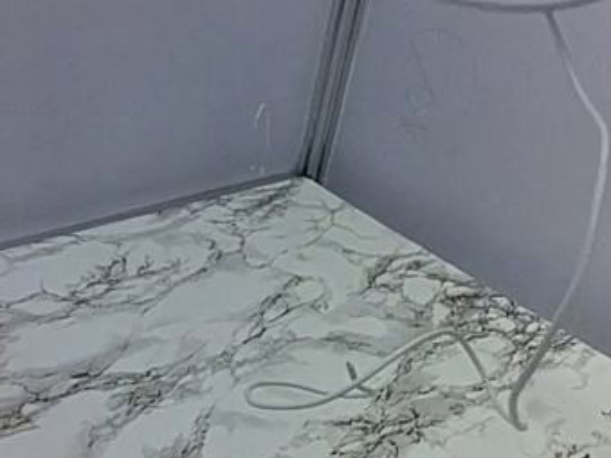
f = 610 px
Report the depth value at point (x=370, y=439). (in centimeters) 44.5 cm
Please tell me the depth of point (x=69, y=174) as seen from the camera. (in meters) 0.616 m
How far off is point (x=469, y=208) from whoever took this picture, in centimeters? 72.9 cm
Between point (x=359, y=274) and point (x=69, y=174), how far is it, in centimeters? 32.8 cm
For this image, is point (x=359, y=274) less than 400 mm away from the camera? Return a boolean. false
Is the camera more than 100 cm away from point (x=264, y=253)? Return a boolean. false
